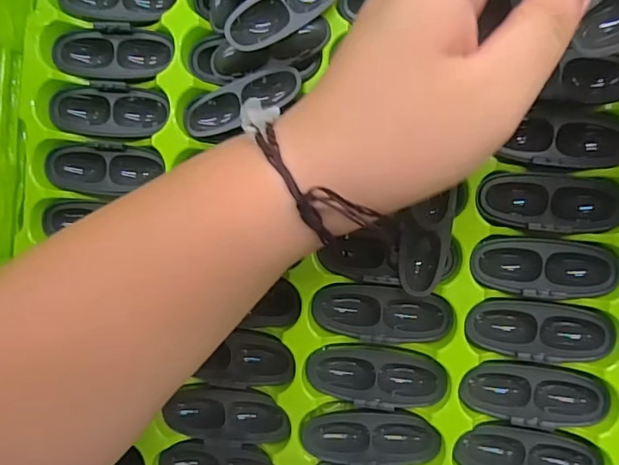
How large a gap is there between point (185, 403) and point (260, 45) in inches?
7.35

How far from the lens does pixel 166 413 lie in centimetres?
26.7

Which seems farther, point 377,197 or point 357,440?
point 357,440

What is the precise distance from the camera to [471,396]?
0.24 metres

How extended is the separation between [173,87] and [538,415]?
0.24 meters

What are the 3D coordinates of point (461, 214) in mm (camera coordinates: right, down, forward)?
(72, -8, 230)

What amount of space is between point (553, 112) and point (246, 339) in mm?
189

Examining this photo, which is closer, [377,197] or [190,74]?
[377,197]

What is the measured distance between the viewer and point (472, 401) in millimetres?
242

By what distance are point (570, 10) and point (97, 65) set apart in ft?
0.74

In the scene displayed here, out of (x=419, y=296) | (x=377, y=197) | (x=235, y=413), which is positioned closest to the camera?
(x=377, y=197)

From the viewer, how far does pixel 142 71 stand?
10.26 inches

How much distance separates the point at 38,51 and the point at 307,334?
7.95 inches

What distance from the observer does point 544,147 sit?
235 millimetres

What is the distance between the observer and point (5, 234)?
27.0 centimetres

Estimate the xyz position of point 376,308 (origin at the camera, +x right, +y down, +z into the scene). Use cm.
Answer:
(3.5, 3.9, 24.9)

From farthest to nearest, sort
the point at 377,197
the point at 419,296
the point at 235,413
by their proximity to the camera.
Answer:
the point at 235,413
the point at 419,296
the point at 377,197

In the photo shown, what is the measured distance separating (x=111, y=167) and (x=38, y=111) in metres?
0.05

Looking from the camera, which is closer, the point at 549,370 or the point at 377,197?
the point at 377,197

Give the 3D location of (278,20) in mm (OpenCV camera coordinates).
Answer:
(-14, -100, 228)

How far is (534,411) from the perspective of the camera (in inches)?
9.30

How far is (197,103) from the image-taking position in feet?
0.82

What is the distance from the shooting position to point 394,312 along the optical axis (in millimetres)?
247
